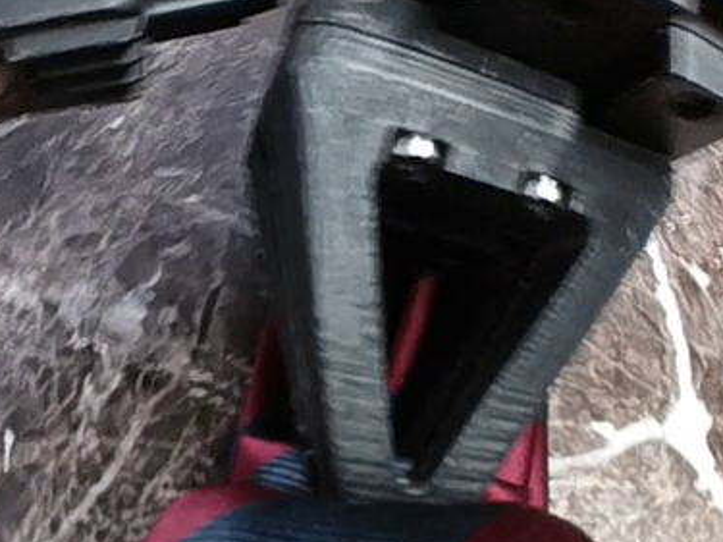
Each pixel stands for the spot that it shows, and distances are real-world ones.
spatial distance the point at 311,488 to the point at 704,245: 15.5 cm
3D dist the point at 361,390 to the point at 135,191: 10.6 cm
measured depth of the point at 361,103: 9.0 cm
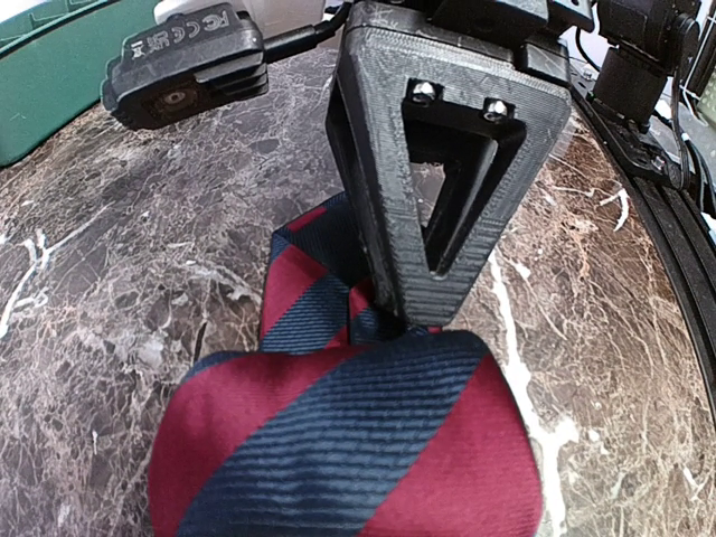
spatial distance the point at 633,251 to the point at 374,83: 18.5 cm
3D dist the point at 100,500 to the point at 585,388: 17.8 cm
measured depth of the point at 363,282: 14.2 cm
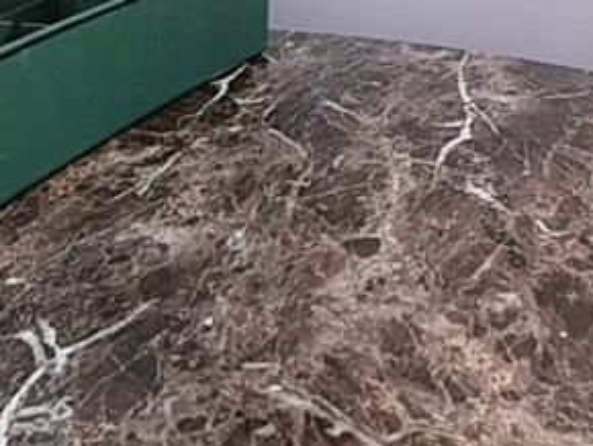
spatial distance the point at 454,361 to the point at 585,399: 5.0 cm
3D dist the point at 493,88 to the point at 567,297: 22.9 cm
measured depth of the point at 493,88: 46.6 cm
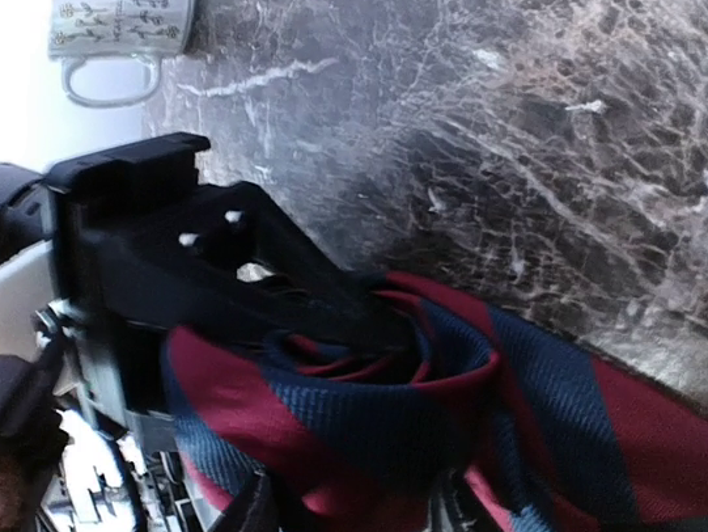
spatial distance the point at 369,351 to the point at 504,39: 7.9 cm
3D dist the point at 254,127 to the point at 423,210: 13.3 cm
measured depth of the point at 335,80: 15.2 cm
